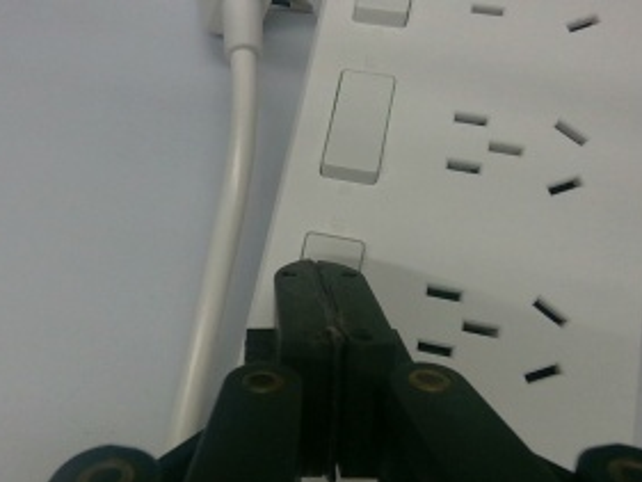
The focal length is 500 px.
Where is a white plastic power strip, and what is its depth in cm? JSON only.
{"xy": [487, 229], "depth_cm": 11.4}
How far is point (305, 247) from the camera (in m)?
0.12
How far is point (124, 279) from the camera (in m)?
0.15
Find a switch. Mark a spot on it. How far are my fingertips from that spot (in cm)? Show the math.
Where the fingertips would meet: at (310, 302), depth ≈ 11.2 cm
Switch: at (364, 97), depth ≈ 12.3 cm
Forward = object depth - fingertip depth = 12.3 - 11.2 = 1.1 cm
Right of the fingertips ≈ 1.4 cm
Down from the fingertips ≈ -5.0 cm
Total distance = sqrt(forward^2 + right^2 + down^2) = sqrt(1.1^2 + 1.4^2 + (-5.0)^2) = 5.3 cm
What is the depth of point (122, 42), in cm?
16.4
